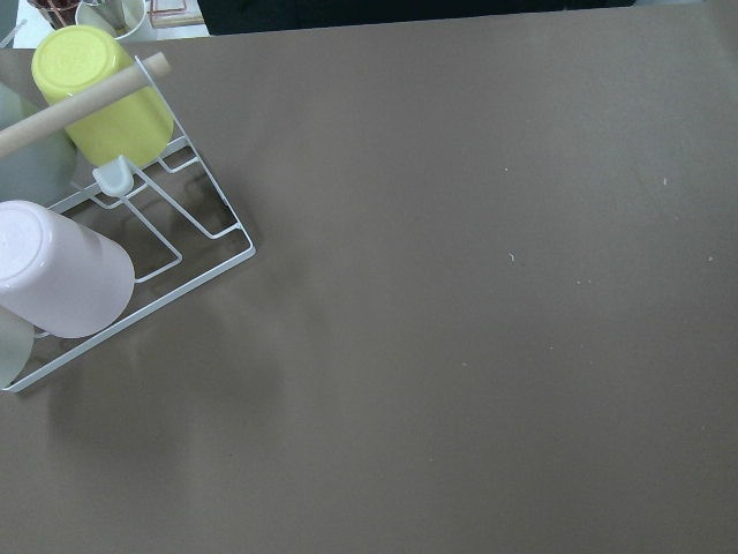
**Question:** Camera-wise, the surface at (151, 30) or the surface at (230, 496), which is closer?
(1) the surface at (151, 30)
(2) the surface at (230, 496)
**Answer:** 2

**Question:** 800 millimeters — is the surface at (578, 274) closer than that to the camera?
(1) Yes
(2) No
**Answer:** 1

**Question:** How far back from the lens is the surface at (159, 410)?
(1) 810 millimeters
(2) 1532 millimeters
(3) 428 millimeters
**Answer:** 3

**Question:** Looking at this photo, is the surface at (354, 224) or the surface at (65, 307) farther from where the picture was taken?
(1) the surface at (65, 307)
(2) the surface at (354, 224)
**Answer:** 2

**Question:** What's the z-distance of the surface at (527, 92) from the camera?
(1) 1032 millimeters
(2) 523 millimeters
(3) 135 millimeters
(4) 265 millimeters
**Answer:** 2

